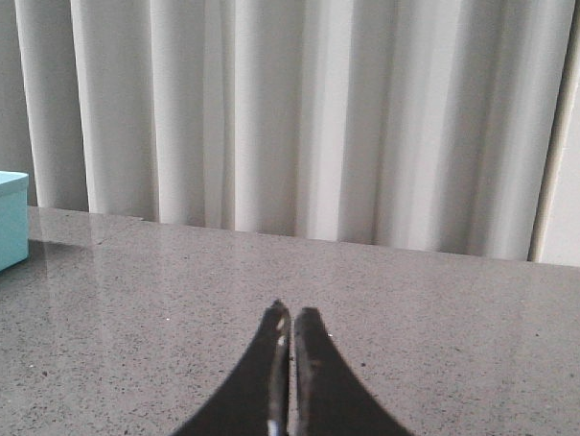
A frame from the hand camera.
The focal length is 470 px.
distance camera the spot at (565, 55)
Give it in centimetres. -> 55.9 cm
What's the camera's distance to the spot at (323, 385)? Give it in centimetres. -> 8.0 cm
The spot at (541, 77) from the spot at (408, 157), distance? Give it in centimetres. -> 18.1 cm
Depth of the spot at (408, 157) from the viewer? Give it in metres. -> 0.651 m
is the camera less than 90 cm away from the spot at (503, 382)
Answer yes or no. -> yes
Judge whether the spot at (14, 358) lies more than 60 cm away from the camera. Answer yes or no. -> no
